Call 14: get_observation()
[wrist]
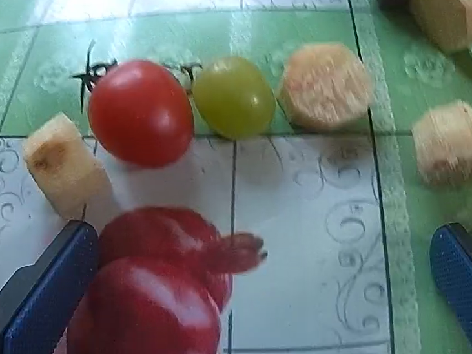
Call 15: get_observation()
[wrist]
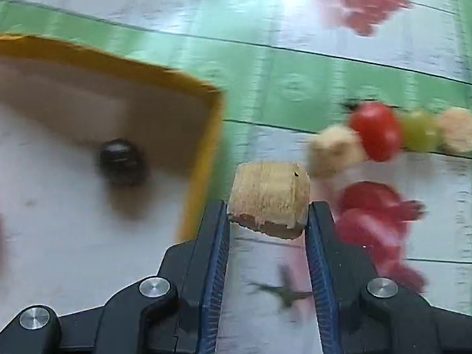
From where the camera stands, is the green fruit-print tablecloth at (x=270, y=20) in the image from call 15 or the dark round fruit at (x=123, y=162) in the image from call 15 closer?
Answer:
dark round fruit
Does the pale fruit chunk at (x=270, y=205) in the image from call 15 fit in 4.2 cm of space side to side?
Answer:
Yes
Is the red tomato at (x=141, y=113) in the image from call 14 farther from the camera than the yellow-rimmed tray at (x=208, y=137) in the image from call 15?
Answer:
No
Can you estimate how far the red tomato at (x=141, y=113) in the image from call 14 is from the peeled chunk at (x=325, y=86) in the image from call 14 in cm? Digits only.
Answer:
5.8
